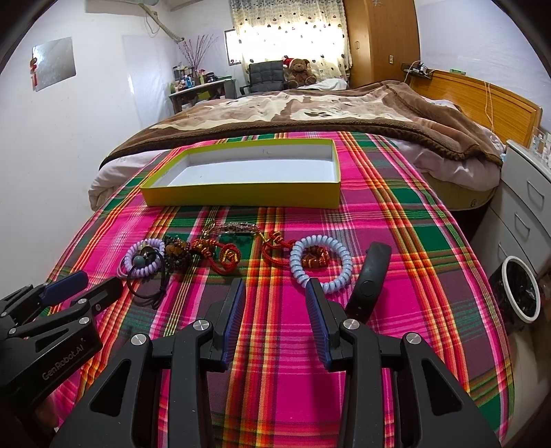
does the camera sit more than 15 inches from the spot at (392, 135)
Yep

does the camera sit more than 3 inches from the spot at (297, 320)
Yep

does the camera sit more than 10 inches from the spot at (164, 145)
Yep

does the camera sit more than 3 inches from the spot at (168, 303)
Yep

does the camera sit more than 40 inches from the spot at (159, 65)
Yep

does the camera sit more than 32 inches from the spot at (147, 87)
Yep

